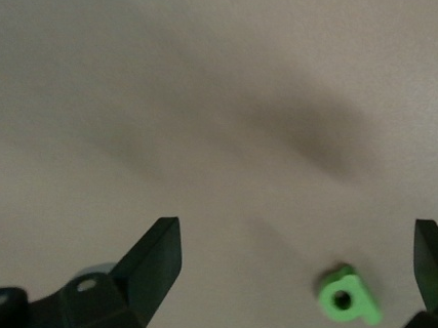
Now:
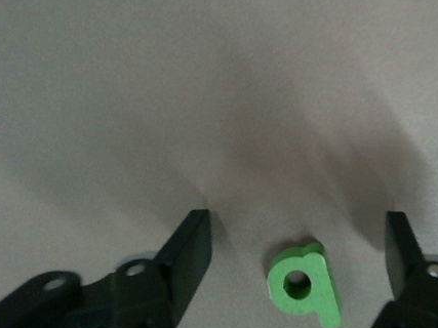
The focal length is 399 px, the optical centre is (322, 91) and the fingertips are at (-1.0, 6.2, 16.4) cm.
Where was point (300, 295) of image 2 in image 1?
[346, 306]
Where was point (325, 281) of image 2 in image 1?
[362, 292]
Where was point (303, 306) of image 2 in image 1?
[350, 314]
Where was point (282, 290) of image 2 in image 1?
[331, 306]
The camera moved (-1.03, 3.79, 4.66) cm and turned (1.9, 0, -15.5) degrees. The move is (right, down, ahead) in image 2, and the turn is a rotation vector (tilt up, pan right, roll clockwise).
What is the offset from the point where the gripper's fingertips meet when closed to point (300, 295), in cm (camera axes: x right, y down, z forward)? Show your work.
Same point in image 1: (346, 306)
Lens distortion: small
Corrected for the turn = (346, 306) rotated by (-1.9, 0, 15.5) degrees = (285, 322)
Disparity in y = 322 − 295 = 27 px
Pixels from centre = 322 − 91 = 231 px
Depth = (focal length × move down − pixels from centre × move ahead) / disparity = (399 × 3.79 − 231 × 4.66) / 27 = (1512.21 − 1076.46) / 27 = 435.75 / 27 = 16.1 cm
Right of the camera = (x − centre x) × depth / focal length = (300 − 322) × 16.1 / 399 = -0.9 cm
Down from the camera = (y − centre y) × depth / focal length = (295 − 91) × 16.1 / 399 = 8.2 cm
From the fingertips = (right, down, depth) − fingertips = (-0.9, 8.2, 16.1) − (-1.0, 6.2, 16.4) = (0.1, 2.0, -0.3) cm
Would the fingertips close on that exact spot? no
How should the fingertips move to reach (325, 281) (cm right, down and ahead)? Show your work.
Same point in image 1: (362, 292)
Lens distortion: small
Corrected for the turn = (362, 292) rotated by (-1.9, 0, 15.5) degrees = (305, 312)
Disparity in y = 312 − 281 = 31 px
Pixels from centre = 312 − 91 = 221 px
Depth = (focal length × move down − pixels from centre × move ahead) / disparity = (399 × 3.79 − 221 × 4.66) / 31 = (1512.21 − 1029.86) / 31 = 482.35 / 31 = 15.6 cm
Right of the camera = (x − centre x) × depth / focal length = (325 − 322) × 15.6 / 399 = 0.1 cm
Down from the camera = (y − centre y) × depth / focal length = (281 − 91) × 15.6 / 399 = 7.4 cm
From the fingertips = (right, down, depth) − fingertips = (0.1, 7.4, 15.6) − (-1.0, 6.2, 16.4) = (1.1, 1.2, -0.8) cm
Would the fingertips close on that exact spot? maybe
